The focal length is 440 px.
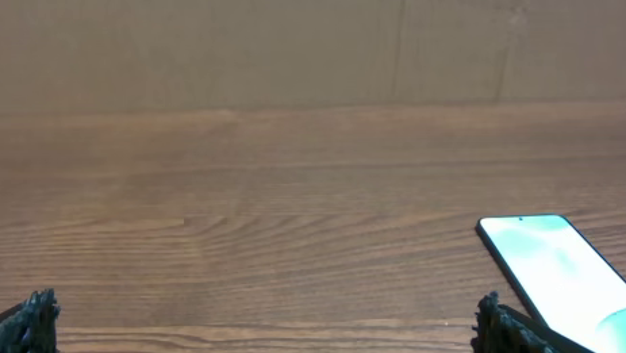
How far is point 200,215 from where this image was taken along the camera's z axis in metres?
0.40

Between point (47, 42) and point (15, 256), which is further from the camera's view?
point (47, 42)

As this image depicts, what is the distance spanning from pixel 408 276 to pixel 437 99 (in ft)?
1.18

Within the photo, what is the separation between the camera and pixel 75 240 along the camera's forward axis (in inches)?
14.52

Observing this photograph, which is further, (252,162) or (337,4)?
(337,4)

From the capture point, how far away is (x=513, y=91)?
2.094 feet

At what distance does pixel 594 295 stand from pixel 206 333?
10.53 inches

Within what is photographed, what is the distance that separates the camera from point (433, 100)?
63.6 centimetres

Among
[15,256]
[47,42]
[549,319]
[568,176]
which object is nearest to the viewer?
[549,319]

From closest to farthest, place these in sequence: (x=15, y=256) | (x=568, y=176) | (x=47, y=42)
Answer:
(x=15, y=256) → (x=568, y=176) → (x=47, y=42)

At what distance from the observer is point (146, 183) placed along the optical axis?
447 millimetres

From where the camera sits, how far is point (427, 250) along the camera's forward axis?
1.209 ft

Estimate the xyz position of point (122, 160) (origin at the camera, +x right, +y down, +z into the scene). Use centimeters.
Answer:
(-22.1, -1.9, 48.9)

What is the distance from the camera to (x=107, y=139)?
1.747 ft

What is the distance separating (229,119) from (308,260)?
0.29 m

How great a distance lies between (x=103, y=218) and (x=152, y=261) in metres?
0.09

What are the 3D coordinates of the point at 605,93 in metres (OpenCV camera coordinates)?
(0.408, -0.116, 0.651)

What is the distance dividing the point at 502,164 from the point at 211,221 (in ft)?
1.03

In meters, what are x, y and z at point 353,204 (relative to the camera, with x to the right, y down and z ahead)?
(0.037, 0.027, 0.423)

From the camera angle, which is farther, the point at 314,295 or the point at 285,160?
the point at 285,160

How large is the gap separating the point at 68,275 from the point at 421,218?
30.2cm

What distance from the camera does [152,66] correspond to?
1.901ft

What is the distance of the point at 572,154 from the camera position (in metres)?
0.51
